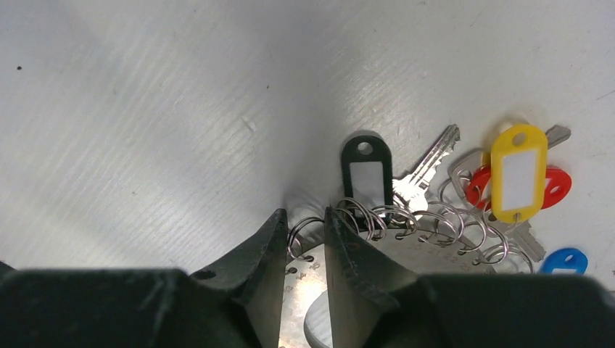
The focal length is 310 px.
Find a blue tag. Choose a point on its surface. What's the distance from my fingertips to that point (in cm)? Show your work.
Where the fingertips would meet: pixel (305, 214), depth: about 14.9 cm
Blue tag: pixel (566, 259), depth: about 16.6 cm
Ahead = object depth - fingertip depth = 16.6 - 14.9 = 1.7 cm
Right of the fingertips: about 14.0 cm
Down from the fingertips: about 2.6 cm
Total distance = sqrt(ahead^2 + right^2 + down^2) = sqrt(1.7^2 + 14.0^2 + 2.6^2) = 14.3 cm
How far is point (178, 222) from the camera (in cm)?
15.5
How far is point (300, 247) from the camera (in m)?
0.16
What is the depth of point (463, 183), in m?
0.14
